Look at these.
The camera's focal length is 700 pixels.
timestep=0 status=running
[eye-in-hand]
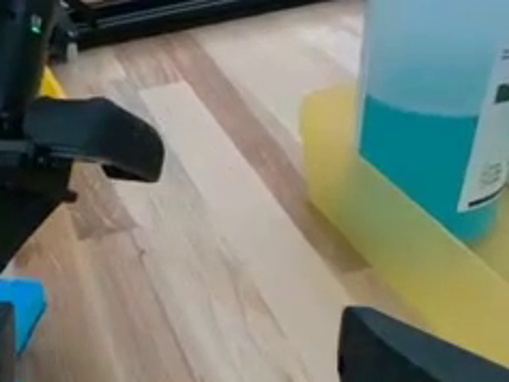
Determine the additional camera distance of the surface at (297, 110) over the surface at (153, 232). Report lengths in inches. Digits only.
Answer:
5.1
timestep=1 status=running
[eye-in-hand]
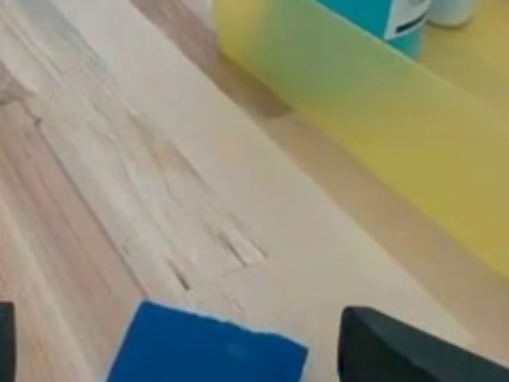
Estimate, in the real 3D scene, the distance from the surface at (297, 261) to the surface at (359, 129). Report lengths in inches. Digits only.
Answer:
2.9
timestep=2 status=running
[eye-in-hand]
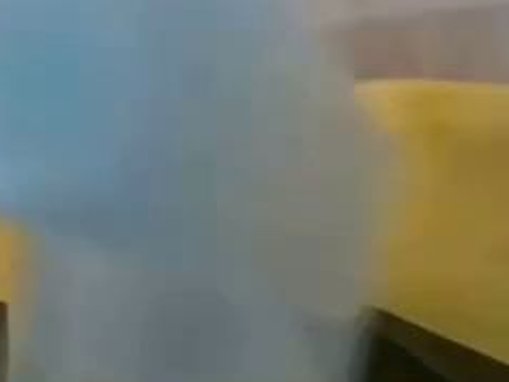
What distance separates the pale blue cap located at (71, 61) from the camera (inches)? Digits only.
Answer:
4.4
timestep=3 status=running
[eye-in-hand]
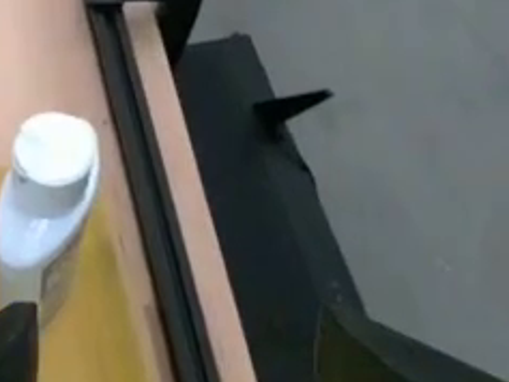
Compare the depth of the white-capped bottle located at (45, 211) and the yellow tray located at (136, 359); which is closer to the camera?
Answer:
white-capped bottle
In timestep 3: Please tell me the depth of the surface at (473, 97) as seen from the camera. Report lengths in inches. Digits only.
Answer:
64.9
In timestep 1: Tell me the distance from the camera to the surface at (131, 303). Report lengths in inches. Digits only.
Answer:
10.8
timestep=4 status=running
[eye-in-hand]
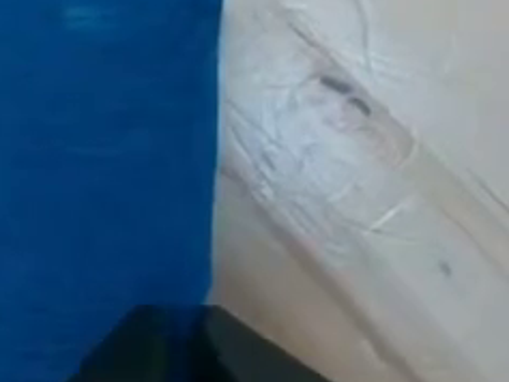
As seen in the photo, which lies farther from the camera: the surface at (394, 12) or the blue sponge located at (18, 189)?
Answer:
surface at (394, 12)
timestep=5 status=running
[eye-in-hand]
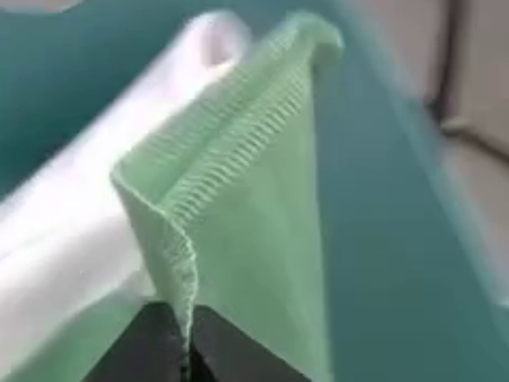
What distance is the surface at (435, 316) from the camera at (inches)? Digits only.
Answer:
7.4
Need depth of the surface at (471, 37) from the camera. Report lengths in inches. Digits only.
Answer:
93.2
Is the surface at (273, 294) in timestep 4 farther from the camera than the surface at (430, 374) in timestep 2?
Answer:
yes
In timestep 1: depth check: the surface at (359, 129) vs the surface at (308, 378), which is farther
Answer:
surface at (359, 129)
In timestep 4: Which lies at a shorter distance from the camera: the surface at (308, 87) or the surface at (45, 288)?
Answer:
surface at (45, 288)
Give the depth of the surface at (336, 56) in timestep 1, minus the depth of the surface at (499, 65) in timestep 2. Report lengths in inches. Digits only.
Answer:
8.4
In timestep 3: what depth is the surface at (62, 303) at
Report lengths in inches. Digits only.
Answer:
14.3
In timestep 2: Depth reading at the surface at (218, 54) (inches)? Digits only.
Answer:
4.4
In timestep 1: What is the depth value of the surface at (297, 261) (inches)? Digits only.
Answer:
11.7
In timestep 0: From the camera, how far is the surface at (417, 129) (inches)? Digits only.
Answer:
15.0
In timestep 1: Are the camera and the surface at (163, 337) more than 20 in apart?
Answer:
no
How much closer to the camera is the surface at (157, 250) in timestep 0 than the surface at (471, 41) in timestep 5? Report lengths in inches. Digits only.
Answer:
75.7
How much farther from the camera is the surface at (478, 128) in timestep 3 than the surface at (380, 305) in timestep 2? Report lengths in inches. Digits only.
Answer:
59.2
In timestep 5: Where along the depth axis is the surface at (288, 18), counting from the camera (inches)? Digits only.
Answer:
8.2
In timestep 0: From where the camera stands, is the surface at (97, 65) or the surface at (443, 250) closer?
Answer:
surface at (443, 250)
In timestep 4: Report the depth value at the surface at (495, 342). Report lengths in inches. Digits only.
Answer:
4.8
